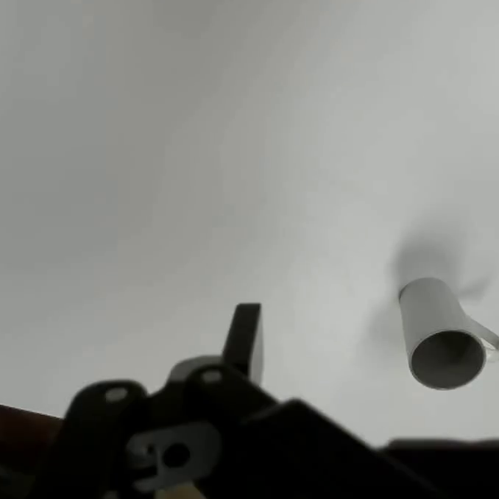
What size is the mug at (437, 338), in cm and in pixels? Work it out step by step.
True size ≈ 12.8 cm
Endpoints: (399, 300), (475, 376)
Size in pixels = √((475 − 399)² + (376 − 300)²) = 107 px
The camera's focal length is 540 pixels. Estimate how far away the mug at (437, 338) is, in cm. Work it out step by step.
Distance from the camera = focal length × true size / size in pixels = 540 × 12.8 / 107 = 64.6 cm
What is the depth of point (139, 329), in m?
0.734
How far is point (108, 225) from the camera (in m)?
0.662
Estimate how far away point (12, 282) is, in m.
0.701
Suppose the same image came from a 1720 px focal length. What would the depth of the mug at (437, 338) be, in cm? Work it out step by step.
Distance from the camera = focal length × true size / size in pixels = 1720 × 12.8 / 107 = 205.8 cm
